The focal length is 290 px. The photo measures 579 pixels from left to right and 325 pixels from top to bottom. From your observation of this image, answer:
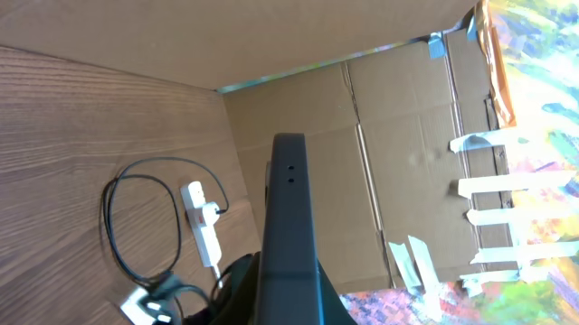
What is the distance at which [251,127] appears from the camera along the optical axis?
104.5 cm

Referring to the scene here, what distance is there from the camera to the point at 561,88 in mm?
866

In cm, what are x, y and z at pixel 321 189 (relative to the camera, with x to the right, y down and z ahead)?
(10.9, 9.1, 102.7)

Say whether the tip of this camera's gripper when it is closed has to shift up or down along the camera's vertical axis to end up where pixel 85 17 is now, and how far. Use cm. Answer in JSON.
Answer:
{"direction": "up", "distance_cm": 21.4}

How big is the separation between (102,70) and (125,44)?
0.359ft

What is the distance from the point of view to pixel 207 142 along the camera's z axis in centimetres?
86.2

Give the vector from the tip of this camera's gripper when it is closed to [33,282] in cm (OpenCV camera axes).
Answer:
(-30.7, 11.0, 25.4)

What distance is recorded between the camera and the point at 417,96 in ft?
3.061

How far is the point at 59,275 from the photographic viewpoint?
37.9cm

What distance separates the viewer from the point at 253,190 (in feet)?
3.525

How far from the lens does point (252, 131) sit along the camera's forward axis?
1.046 meters

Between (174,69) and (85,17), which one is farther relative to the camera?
(174,69)

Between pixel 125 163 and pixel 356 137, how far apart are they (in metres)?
0.695

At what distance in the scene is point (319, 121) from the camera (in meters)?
0.997

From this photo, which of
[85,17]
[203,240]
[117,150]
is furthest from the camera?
[203,240]

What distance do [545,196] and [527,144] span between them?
0.174 metres

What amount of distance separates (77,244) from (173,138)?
0.336 meters

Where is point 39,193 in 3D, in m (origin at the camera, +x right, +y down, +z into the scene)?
(-0.326, 0.040, 0.377)

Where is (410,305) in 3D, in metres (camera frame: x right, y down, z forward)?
(0.426, 0.507, 1.034)

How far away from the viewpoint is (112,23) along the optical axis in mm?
388

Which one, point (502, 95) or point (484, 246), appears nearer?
point (502, 95)

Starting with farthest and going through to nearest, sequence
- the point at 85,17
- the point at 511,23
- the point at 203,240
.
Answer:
the point at 511,23 > the point at 203,240 > the point at 85,17

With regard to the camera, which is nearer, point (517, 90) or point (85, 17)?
point (85, 17)

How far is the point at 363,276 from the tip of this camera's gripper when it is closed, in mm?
1053

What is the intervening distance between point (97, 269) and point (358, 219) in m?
0.787

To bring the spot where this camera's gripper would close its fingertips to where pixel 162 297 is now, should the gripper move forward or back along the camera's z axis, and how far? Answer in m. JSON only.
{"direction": "forward", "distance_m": 0.176}

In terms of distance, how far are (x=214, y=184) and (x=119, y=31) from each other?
50.6 cm
